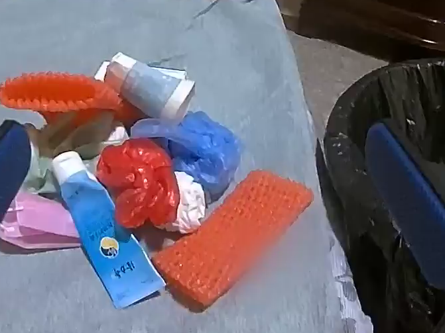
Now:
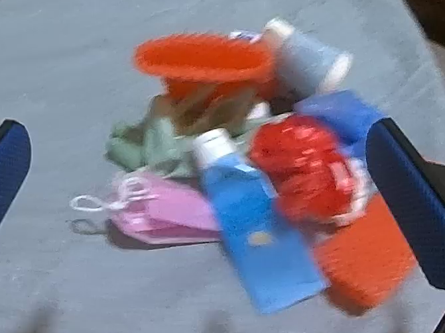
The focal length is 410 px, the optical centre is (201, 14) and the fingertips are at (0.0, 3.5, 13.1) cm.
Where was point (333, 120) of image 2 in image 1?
[175, 140]
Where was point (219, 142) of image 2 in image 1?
[71, 162]
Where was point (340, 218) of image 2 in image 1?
[174, 226]
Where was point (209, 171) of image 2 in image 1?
[64, 186]
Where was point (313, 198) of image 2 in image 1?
[143, 208]
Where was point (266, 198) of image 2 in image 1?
[111, 209]
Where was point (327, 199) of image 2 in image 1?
[162, 209]
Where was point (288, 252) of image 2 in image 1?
[131, 254]
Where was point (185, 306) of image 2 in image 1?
[54, 300]
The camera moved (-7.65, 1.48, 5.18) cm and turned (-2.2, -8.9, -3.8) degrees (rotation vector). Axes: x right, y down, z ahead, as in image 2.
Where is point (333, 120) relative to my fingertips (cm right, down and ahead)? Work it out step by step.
In image 1: (175, 140)
Lens distortion: too large to triangulate
Depth by eye ~ 28.8 cm
Right of the camera ~ 9.9 cm
Down from the camera ~ 8.0 cm
Offset = (right, down, depth) - fingertips = (9.9, 8.0, 28.8) - (0.0, 3.5, 13.1) = (9.9, 4.5, 15.7) cm
Between the fingers? no
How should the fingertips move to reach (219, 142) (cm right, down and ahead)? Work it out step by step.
In image 1: (71, 162)
Lens distortion: too large to triangulate
Depth by eye ~ 27.3 cm
Right of the camera ~ 1.2 cm
Down from the camera ~ 8.9 cm
Offset = (right, down, depth) - fingertips = (1.2, 8.9, 27.3) - (0.0, 3.5, 13.1) = (1.2, 5.4, 14.2) cm
Between the fingers? no
